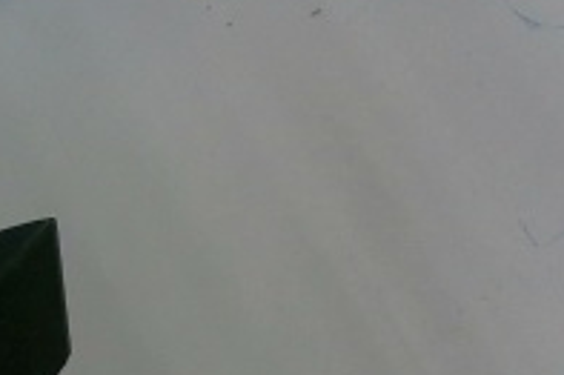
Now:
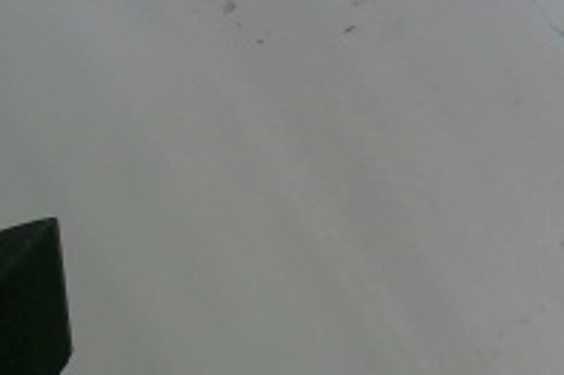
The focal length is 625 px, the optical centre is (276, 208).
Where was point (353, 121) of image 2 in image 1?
[319, 102]
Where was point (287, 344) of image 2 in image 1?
[253, 319]
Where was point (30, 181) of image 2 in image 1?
[6, 160]
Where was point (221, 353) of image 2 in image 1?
[190, 327]
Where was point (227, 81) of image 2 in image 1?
[197, 63]
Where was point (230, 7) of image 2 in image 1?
out of view
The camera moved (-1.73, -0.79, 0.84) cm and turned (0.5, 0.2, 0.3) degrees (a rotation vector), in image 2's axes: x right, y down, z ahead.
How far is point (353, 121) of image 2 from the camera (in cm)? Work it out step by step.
In image 1: (319, 102)
Lens distortion: small
With the camera's turn undone = (319, 102) rotated by (-0.5, -0.2, -0.3) degrees = (316, 107)
Disparity in x = 316 − 353 = -37 px
Pixels from centre = 316 − 276 = 40 px
Depth = (focal length × move right − pixels from centre × move ahead) ÷ disparity = (625 × (-1.73) − 40 × 0.84) ÷ (-37) = (-1081.25 − 33.6) ÷ (-37) = -1114.85 ÷ (-37) = 30.1 cm
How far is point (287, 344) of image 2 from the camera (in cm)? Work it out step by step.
In image 1: (253, 319)
Lens distortion: small
With the camera's turn undone = (253, 319) rotated by (-0.5, -0.2, -0.3) degrees = (251, 325)
Disparity in x = 251 − 287 = -36 px
Pixels from centre = 251 − 276 = -25 px
Depth = (focal length × move right − pixels from centre × move ahead) ÷ disparity = (625 × (-1.73) − (-25) × 0.84) ÷ (-36) = (-1081.25 − (-21)) ÷ (-36) = -1060.25 ÷ (-36) = 29.5 cm
